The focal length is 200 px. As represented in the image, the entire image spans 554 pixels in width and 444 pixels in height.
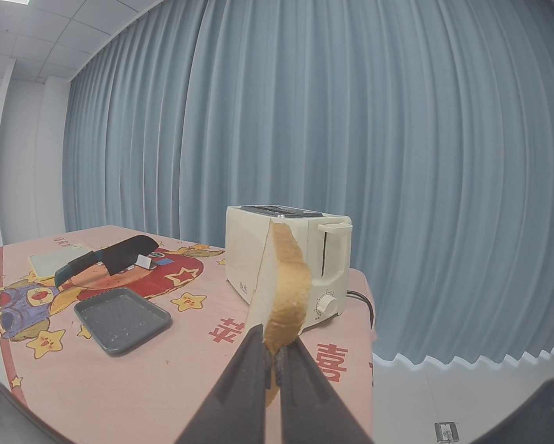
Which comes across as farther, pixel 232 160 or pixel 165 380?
pixel 232 160

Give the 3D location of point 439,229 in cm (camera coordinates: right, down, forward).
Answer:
(80.0, 3.4, 83.6)

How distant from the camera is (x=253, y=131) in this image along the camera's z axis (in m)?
1.076

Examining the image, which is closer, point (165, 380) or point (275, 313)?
point (275, 313)

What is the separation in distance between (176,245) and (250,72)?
1.055 m

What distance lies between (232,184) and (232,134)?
0.970ft

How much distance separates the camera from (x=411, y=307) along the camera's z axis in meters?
0.916

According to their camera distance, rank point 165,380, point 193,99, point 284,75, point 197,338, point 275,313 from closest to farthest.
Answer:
1. point 275,313
2. point 165,380
3. point 197,338
4. point 284,75
5. point 193,99

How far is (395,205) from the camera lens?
90.2 centimetres

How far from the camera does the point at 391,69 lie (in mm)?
785

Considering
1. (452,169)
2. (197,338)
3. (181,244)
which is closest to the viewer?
(197,338)

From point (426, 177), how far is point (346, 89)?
590mm

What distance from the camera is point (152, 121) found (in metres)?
1.338

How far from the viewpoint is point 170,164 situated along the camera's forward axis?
1.290 metres

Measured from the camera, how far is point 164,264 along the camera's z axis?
0.473 m

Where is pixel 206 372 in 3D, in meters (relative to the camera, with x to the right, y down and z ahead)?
(-0.079, 0.168, 0.186)

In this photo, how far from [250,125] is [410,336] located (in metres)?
1.523

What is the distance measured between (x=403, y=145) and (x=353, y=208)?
0.404 m

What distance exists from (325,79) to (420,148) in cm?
60.2

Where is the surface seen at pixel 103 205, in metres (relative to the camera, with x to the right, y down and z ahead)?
(-1.850, -0.178, 1.741)

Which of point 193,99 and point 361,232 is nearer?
point 361,232

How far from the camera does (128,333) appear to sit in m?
0.214

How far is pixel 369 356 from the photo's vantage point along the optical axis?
0.214 metres
